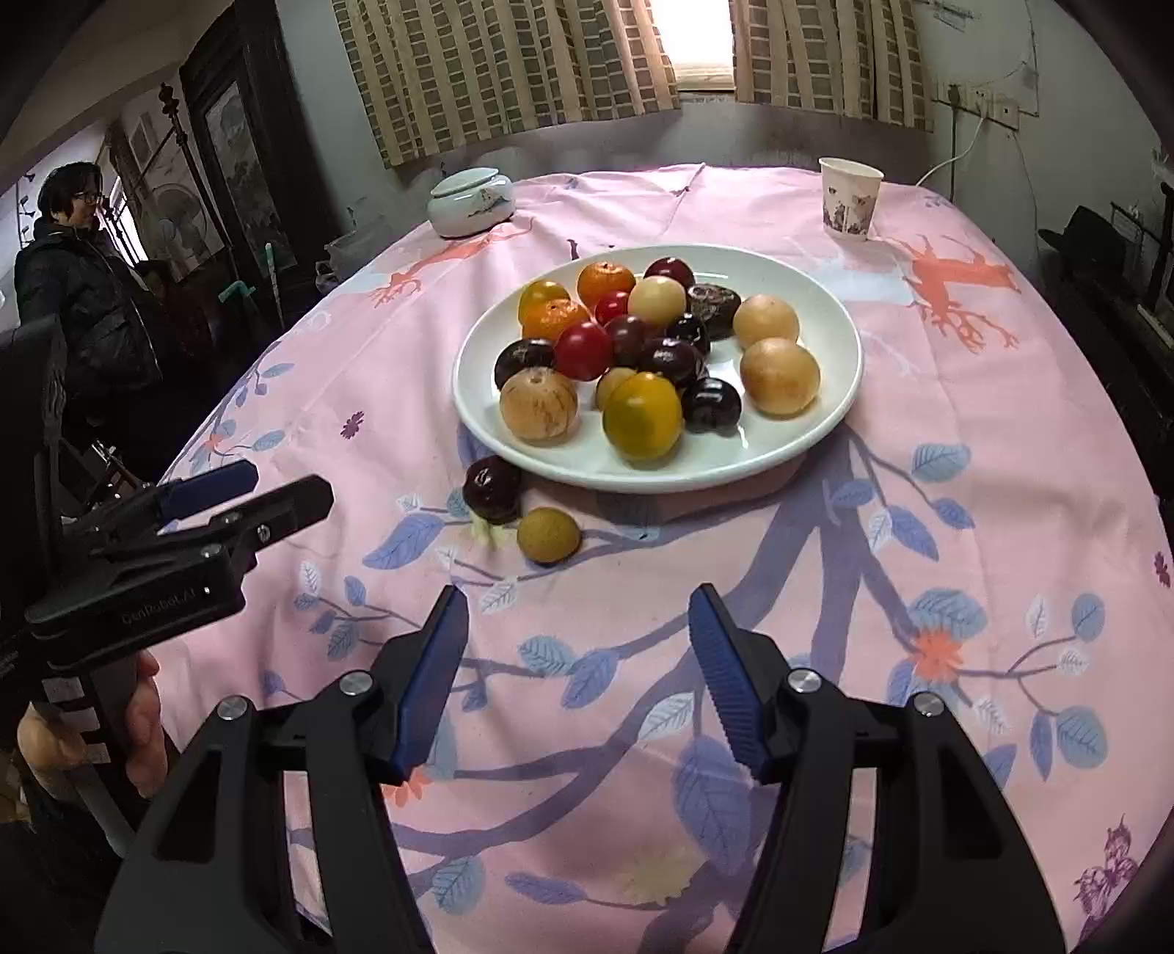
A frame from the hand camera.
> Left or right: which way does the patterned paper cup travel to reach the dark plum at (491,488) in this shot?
left
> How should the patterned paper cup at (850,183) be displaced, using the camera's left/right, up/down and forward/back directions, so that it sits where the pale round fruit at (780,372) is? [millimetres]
left: 165 mm, down: 239 mm, back: 105 mm
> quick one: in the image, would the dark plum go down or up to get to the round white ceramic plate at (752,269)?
up
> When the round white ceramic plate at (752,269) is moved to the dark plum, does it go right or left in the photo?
left
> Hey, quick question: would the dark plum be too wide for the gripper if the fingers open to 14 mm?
yes
